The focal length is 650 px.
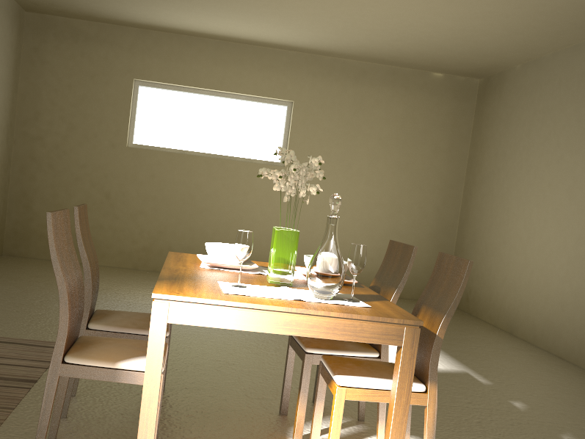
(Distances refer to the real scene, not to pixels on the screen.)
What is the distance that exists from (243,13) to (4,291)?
3650mm

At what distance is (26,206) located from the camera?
26.1ft

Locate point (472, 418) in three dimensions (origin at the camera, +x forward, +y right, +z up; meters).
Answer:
(3.91, 1.07, -1.19)

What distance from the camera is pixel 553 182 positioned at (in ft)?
21.7

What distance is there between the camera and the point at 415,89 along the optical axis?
8597 millimetres

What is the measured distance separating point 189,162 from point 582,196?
4.51 m

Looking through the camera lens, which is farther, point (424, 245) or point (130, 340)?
point (424, 245)

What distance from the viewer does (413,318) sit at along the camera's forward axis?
2.46 meters

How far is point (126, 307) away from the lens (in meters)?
5.82

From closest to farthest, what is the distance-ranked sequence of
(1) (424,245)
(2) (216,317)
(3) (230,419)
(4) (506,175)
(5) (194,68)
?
(2) (216,317) < (3) (230,419) < (4) (506,175) < (5) (194,68) < (1) (424,245)

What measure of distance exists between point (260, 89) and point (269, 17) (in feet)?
5.00

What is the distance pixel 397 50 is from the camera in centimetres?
766

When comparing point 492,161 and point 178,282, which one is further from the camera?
point 492,161

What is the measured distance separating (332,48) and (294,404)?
5.25 meters

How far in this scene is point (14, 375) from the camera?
140 inches

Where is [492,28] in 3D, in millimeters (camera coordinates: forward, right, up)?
(6371, 1909, 1817)

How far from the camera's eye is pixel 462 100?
869 centimetres

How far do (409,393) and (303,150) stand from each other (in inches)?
244

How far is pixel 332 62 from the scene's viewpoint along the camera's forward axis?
841cm

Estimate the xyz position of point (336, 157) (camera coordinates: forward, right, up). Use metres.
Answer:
(8.49, 0.57, 0.80)

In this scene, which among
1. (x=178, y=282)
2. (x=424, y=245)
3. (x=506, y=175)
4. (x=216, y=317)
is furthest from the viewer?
(x=424, y=245)

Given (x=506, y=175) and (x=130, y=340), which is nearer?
(x=130, y=340)

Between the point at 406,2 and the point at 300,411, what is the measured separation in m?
4.04
